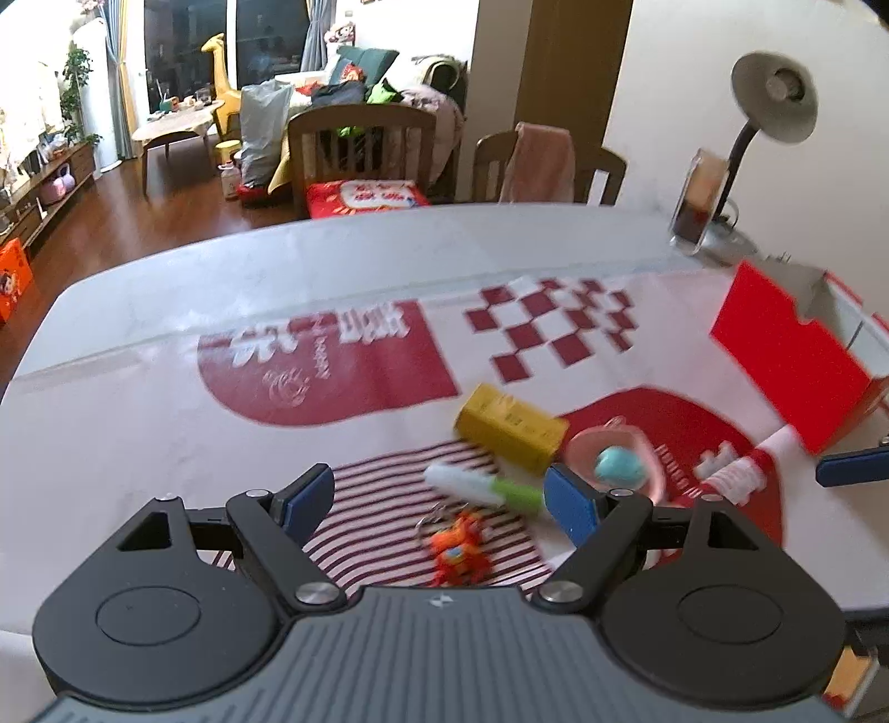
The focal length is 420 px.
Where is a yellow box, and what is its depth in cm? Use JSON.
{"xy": [509, 426], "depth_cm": 27.4}
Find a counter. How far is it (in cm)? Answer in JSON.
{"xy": [166, 422], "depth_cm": 27.8}
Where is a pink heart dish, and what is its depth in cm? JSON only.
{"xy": [586, 449], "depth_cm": 28.0}
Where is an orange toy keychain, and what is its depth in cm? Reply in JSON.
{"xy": [456, 543], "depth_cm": 22.7}
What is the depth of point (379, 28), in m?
2.58
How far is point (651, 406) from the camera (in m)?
0.33
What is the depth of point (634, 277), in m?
0.49
